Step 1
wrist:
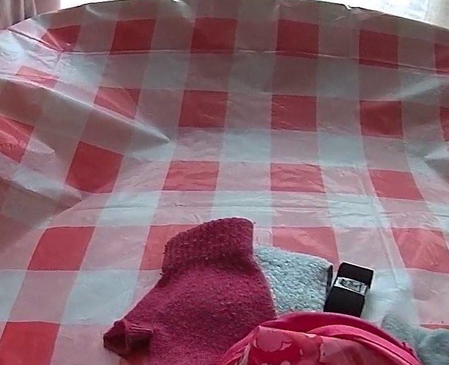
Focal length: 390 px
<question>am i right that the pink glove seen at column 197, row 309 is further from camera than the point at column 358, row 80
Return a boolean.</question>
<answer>false</answer>
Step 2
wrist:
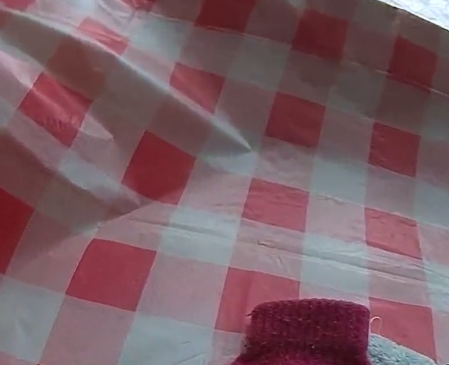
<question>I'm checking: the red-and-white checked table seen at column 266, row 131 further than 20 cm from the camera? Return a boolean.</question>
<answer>true</answer>
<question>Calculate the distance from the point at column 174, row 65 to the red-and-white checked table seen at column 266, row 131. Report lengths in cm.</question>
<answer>12.3 cm</answer>
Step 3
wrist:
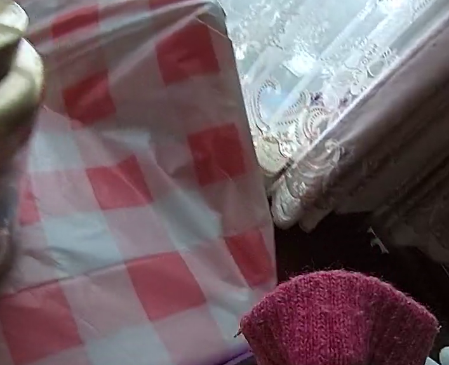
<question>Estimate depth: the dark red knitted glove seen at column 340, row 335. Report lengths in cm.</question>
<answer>9.8 cm</answer>
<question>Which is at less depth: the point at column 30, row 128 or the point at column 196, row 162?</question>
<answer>the point at column 30, row 128</answer>
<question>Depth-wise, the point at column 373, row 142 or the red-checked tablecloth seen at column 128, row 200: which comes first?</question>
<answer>the red-checked tablecloth seen at column 128, row 200</answer>
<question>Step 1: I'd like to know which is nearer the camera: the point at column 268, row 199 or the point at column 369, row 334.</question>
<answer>the point at column 369, row 334</answer>
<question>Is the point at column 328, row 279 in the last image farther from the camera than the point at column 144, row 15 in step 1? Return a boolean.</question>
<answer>false</answer>
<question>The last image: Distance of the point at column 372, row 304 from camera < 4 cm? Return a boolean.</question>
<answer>false</answer>
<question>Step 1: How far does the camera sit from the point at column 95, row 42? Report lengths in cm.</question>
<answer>51.6 cm</answer>
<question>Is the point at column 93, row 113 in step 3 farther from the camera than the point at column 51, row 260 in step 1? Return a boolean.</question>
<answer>true</answer>
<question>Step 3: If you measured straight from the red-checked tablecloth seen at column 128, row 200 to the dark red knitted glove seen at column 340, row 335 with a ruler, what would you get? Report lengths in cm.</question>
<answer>29.2 cm</answer>
